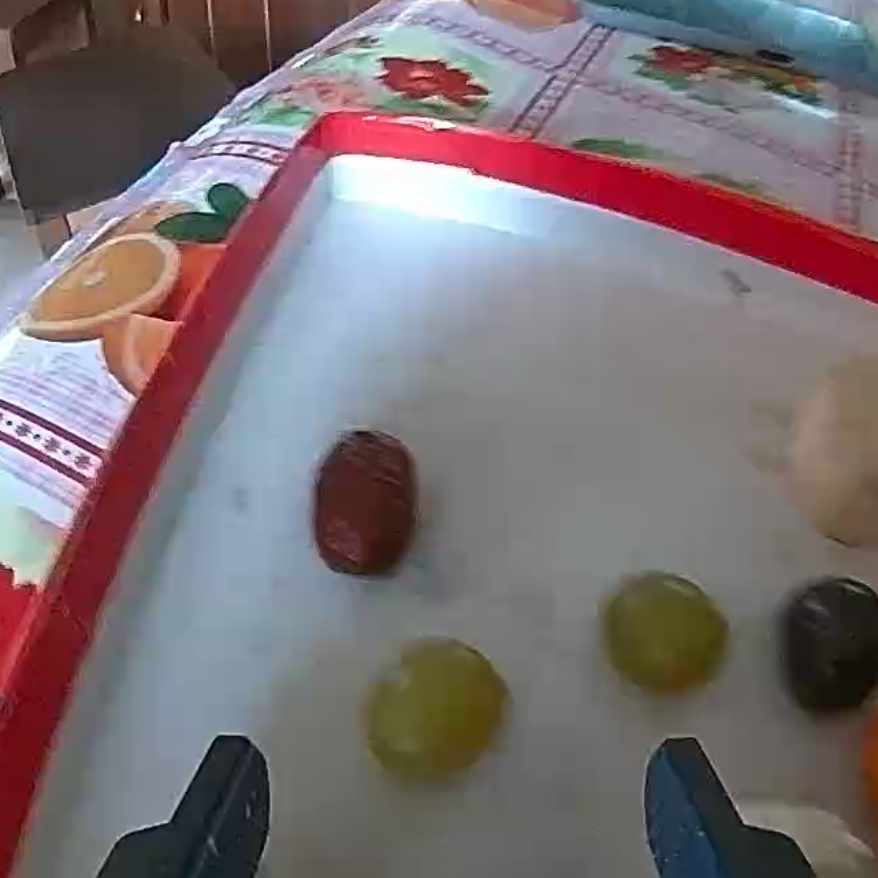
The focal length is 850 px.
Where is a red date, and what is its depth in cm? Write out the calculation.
Position in the image: (365, 503)
Opposite edges: (361, 577), (368, 430)
Apparent size = sqrt((368 - 361)**2 + (577 - 430)**2) = 147 px
True size ~ 3.1 cm
Distance from the camera = focal length * true size / apparent size = 850 * 3.1 / 147 = 17.9 cm
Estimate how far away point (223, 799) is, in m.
0.10
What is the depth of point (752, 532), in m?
0.19
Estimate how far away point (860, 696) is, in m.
0.16
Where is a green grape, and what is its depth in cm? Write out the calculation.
Position in the image: (436, 709)
Opposite edges: (383, 770), (484, 655)
Apparent size = sqrt((484 - 383)**2 + (770 - 655)**2) = 153 px
True size ~ 2.7 cm
Distance from the camera = focal length * true size / apparent size = 850 * 2.7 / 153 = 15.0 cm
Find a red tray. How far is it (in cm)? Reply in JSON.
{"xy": [194, 378], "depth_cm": 17.7}
